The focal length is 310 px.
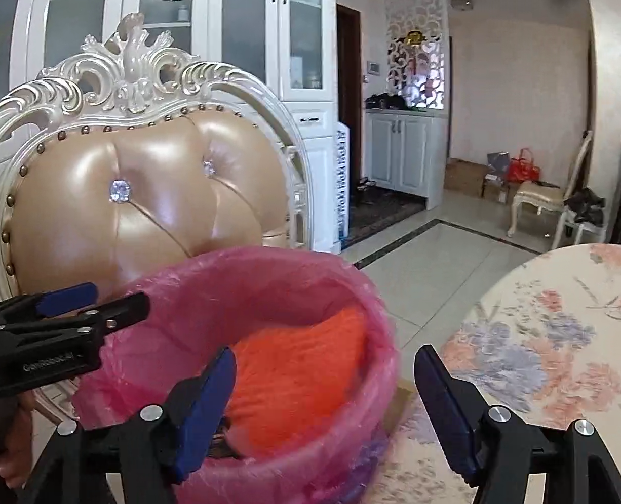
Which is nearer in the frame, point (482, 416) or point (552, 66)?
point (482, 416)

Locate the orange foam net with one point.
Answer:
(292, 379)

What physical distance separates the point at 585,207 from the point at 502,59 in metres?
2.419

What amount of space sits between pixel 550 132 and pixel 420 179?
6.058ft

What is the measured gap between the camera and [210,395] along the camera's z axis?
8.8 centimetres

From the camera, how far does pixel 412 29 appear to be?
2.598 metres

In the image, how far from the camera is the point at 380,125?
3.044 metres

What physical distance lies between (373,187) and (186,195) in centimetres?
325.1

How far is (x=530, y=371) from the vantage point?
0.671 feet

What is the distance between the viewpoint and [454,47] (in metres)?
3.158

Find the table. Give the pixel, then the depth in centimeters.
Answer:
(575, 344), 22.2 centimeters

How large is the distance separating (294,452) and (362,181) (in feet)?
11.015

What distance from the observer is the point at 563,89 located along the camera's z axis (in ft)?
7.615

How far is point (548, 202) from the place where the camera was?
1.964 m

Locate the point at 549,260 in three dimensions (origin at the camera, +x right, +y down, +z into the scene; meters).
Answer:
(0.374, 0.006, 0.387)

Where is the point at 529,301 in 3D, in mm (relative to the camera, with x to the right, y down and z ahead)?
(255, 54, 297)

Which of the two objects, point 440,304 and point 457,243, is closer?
point 440,304

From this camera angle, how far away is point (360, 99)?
297.4cm

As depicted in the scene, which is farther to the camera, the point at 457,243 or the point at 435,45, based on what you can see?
the point at 435,45
